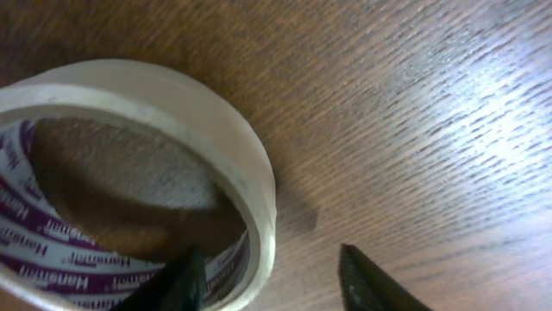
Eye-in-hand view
Query: which way to nudge the arm for the tan tape roll, left or right
Result: left
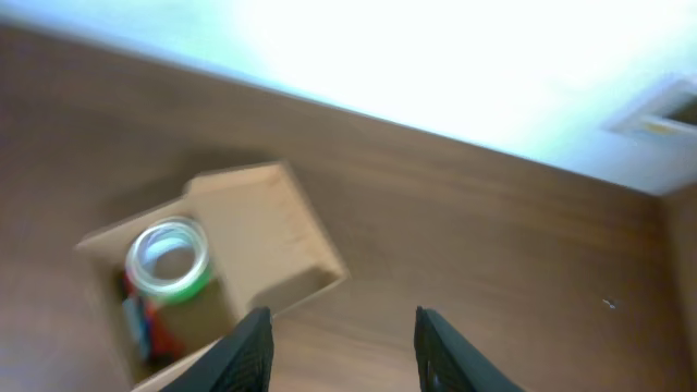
Query: which way to nudge the arm for the box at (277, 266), left or right
Result: left
